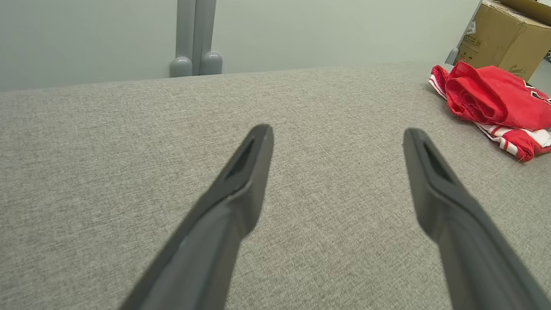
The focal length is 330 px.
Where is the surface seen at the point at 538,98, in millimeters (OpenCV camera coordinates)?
(320, -66, 349)

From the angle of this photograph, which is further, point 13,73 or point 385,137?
point 13,73

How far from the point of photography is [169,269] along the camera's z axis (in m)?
0.07

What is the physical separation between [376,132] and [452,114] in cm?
13.5

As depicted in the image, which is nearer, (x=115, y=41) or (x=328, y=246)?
(x=328, y=246)

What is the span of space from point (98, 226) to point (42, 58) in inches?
18.01

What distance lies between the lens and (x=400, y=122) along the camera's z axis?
31.3cm

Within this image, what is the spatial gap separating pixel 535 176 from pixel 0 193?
413 millimetres

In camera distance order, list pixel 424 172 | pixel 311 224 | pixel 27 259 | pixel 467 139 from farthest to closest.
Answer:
pixel 467 139
pixel 311 224
pixel 27 259
pixel 424 172

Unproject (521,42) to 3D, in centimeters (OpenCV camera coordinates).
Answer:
(78.8, -35.6, 90.8)

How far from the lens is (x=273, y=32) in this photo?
0.66m

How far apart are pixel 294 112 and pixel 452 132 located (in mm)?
172

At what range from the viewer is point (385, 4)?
73.7 cm

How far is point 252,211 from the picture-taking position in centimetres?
9.0

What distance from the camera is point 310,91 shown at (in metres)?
0.33

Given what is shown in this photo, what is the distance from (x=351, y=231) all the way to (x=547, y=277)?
0.14m

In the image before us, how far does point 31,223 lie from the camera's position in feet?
0.57

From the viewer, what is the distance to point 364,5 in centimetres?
71.2

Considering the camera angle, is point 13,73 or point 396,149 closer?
point 396,149

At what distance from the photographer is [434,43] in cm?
92.6

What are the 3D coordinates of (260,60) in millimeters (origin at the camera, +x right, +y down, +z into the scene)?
(-32, -203, 697)

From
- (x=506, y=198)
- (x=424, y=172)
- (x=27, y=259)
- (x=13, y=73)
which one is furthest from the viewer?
(x=13, y=73)

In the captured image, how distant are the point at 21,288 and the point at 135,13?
494 millimetres
